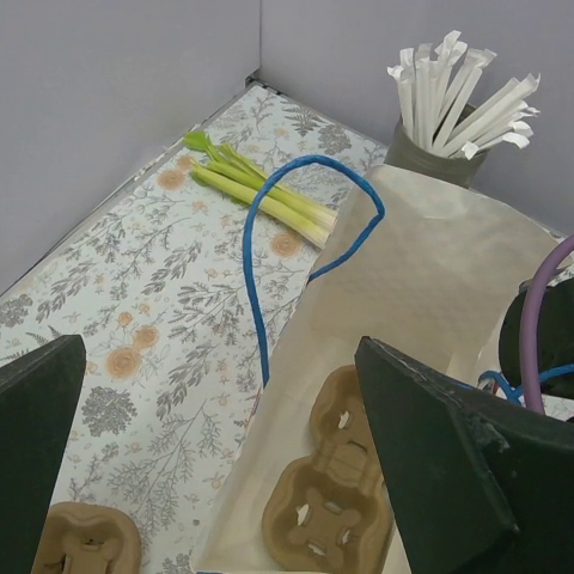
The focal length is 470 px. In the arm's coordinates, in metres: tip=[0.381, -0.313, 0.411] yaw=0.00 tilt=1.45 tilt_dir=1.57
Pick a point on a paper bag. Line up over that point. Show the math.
Paper bag: at (429, 286)
Going straight down, the gripper lands at: (228, 515)
Error right in the image ≈ 0.180 m
Error up in the image ≈ 0.163 m
Image right, in the arm's axes = (cos(yaw), sin(yaw)) = (cos(0.00), sin(0.00)) = (1.000, 0.000)
Image up, in the arm's axes = (-sin(yaw), cos(yaw)) = (0.000, 1.000)
Move = error right × image right + error up × image up = 0.180 × (1.000, 0.000) + 0.163 × (0.000, 1.000) = (0.180, 0.163) m
New position = tip + move = (0.381, -0.313) + (0.180, 0.163) = (0.561, -0.150) m
Distance to move = √(0.180² + 0.163²) = 0.243 m
Already lined up (within 0.02 m)? 0.243 ≥ 0.02, so no
